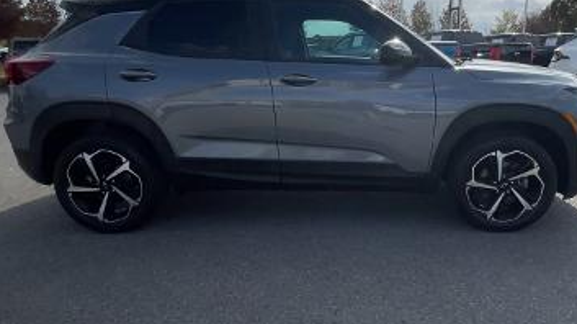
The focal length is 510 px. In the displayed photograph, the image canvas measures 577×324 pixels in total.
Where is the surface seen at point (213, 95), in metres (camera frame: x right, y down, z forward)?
(-0.53, -0.48, 3.85)

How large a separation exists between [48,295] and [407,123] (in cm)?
254

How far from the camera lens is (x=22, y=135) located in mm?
4230

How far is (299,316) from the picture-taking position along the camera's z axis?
9.32 ft

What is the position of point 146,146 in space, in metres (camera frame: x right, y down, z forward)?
(-1.06, -0.12, 4.14)

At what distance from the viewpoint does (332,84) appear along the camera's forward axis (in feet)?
12.1

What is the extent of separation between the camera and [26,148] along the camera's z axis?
167 inches

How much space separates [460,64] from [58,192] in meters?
3.23

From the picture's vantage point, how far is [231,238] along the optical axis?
13.1 feet

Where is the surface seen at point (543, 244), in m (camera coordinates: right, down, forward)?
(1.85, 0.60, 3.51)

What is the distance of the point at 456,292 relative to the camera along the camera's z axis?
295 centimetres

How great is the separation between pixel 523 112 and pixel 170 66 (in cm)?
261

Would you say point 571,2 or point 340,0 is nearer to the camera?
point 340,0

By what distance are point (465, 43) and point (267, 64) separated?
21.8m

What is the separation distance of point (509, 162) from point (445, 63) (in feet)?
2.94

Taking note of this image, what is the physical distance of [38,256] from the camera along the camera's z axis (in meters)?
3.90

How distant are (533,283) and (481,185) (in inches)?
36.9

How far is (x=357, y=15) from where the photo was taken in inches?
149

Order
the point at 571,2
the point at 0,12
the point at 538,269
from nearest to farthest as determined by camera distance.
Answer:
1. the point at 538,269
2. the point at 0,12
3. the point at 571,2

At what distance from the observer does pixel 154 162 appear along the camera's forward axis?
4.14 m

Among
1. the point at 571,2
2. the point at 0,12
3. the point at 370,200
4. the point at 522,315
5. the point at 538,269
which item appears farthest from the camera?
the point at 571,2

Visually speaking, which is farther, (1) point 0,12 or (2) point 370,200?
(1) point 0,12

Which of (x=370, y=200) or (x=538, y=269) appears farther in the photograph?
(x=370, y=200)
